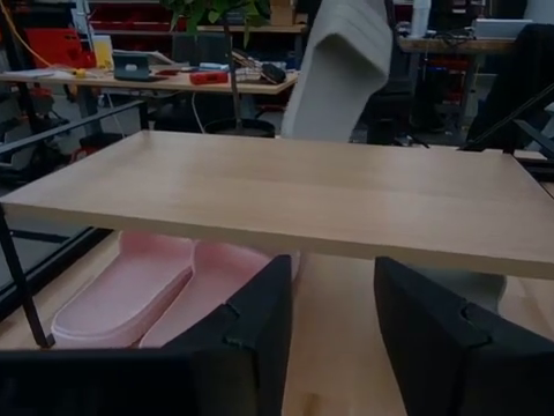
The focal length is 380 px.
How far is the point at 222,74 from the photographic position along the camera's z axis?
2218 mm

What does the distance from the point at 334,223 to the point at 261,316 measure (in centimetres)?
16.9

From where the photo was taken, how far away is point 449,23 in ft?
7.95

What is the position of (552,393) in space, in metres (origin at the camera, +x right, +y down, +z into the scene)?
(0.030, 0.020, 0.038)

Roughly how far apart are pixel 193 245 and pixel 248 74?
6.915 feet

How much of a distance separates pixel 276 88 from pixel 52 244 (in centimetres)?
158.3

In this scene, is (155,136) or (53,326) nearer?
(53,326)

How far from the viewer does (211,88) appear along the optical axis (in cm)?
210.9

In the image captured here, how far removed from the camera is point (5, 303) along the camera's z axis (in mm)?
386

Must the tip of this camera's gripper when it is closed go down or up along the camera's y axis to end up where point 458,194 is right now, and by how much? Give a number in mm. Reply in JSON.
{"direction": "up", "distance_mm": 30}

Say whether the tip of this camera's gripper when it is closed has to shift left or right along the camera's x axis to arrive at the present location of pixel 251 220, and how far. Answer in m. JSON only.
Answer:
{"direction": "left", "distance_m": 0.033}

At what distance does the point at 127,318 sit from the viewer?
0.34m

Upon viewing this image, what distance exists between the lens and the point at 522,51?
180.4 cm

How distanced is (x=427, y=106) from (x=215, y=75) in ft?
6.64

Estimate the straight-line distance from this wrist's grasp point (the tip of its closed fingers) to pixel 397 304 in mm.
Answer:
28

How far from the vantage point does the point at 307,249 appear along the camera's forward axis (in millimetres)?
220

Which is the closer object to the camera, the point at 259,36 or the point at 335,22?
the point at 335,22

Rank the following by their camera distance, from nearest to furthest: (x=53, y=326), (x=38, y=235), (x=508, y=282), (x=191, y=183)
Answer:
1. (x=191, y=183)
2. (x=53, y=326)
3. (x=508, y=282)
4. (x=38, y=235)

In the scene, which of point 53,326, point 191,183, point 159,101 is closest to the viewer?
point 191,183

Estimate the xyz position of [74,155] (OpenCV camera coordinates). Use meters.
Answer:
(-1.572, -0.409, 2.999)

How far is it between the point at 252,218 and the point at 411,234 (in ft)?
0.33

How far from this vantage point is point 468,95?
3256 millimetres

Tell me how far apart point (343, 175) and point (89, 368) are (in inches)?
11.20

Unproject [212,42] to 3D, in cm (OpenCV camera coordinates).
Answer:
(-45.9, -119.8, 273.5)

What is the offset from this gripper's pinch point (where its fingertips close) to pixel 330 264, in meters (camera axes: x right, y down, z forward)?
(0.048, 0.047, 0.338)

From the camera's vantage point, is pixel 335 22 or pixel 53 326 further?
pixel 335 22

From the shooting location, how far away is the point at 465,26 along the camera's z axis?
2427 millimetres
